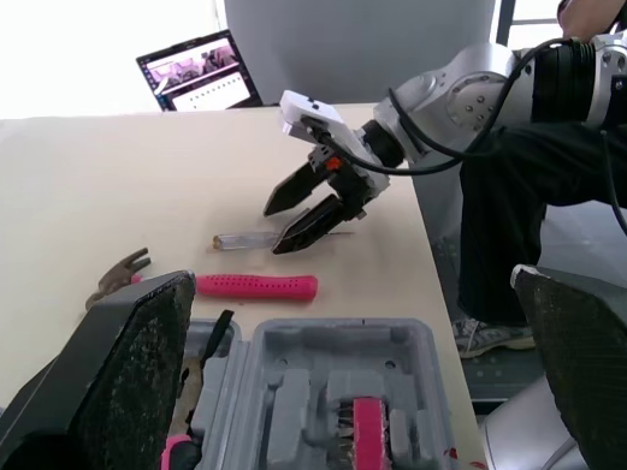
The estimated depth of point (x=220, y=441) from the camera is 24.9 cm.
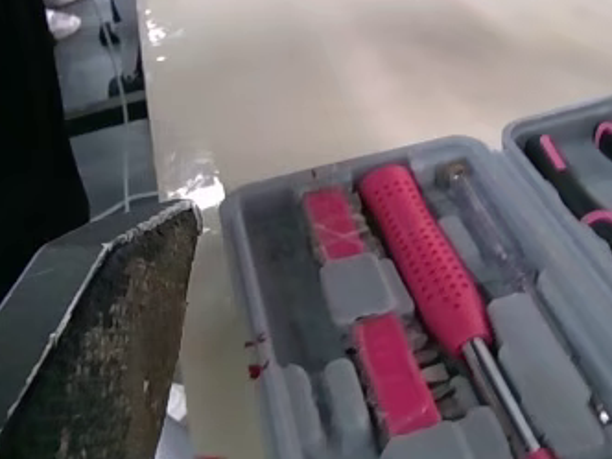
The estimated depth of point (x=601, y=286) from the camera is 23.9 cm.
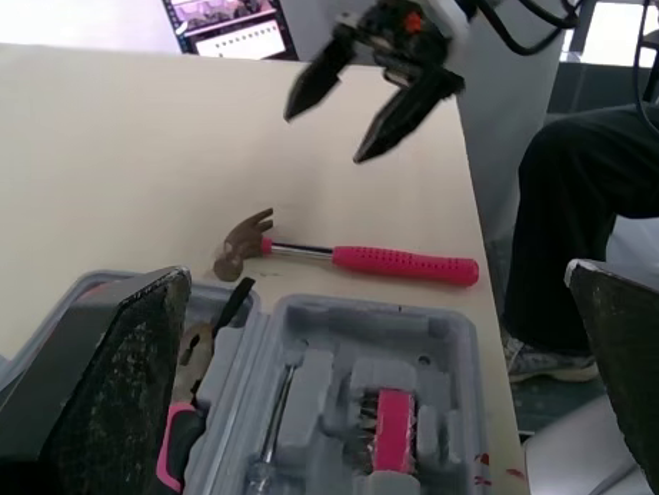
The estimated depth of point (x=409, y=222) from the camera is 43.6 cm.
